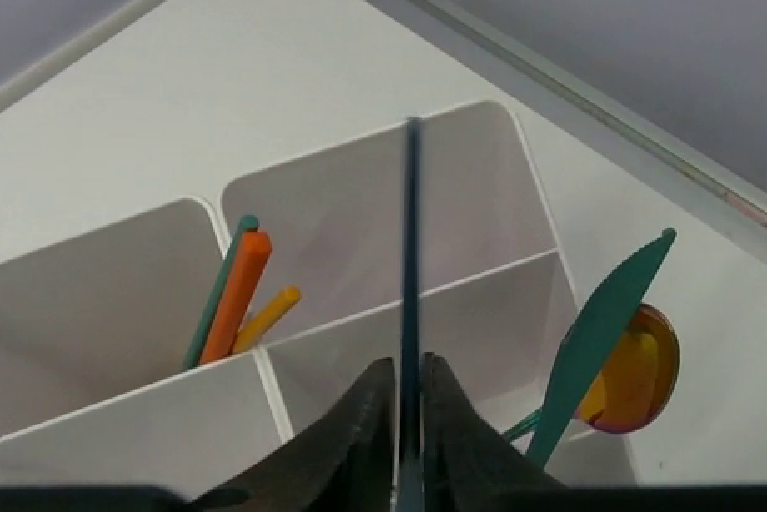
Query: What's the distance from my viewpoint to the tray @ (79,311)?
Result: 21.9 centimeters
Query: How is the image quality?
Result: The image is rather dim and slightly soft, with the item in the gripper blurred, but the main objects are still recognizable.
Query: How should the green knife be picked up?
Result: Grip it gently by the handle, keeping clear of the serrated edge.
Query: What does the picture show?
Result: A dark gripper holds a thin dark blue or teal item over a white compartmented organizer containing colorful utensils, including a green knife and an amber spoon.
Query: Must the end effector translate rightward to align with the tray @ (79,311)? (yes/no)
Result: no
